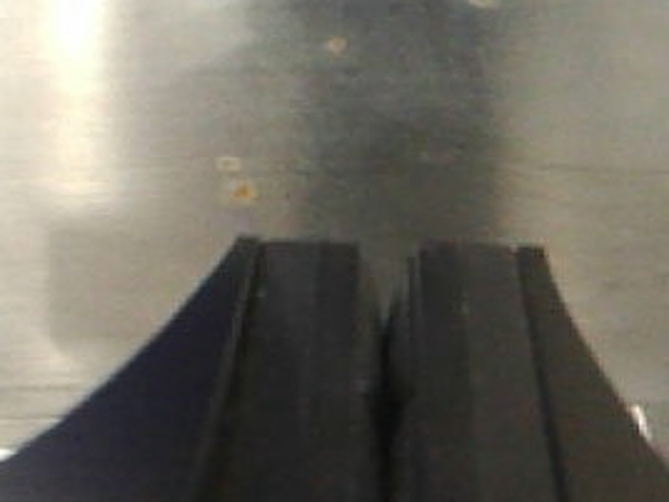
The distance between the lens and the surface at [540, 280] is 0.103 m.
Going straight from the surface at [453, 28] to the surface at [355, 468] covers 0.099 m.
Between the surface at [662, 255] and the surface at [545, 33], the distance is 0.040 m.
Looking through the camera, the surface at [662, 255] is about 0.186 m away.
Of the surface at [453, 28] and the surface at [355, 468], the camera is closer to the surface at [355, 468].
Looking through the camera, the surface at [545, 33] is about 0.170 m away.
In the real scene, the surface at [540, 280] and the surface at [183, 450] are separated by 0.038 m, point to point.
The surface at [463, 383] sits 0.087 m from the camera.
